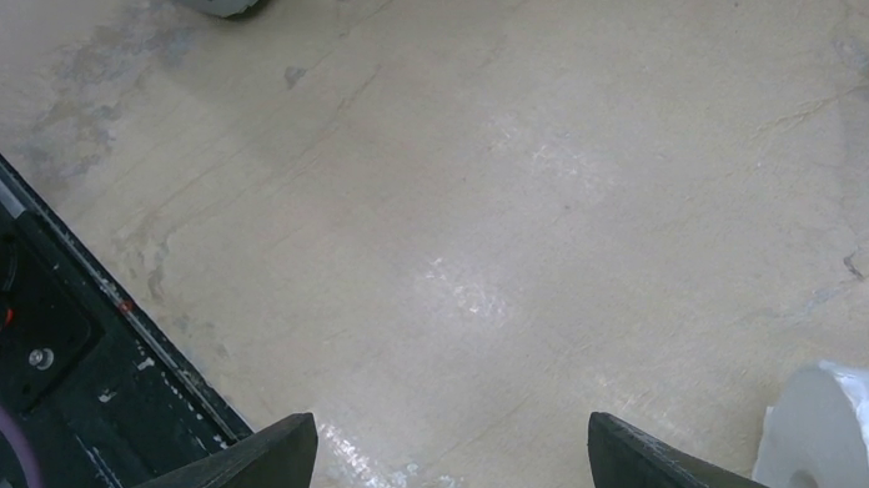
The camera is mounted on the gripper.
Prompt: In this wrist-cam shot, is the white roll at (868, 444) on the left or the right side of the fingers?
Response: right

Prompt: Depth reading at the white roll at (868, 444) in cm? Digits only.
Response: 14.4

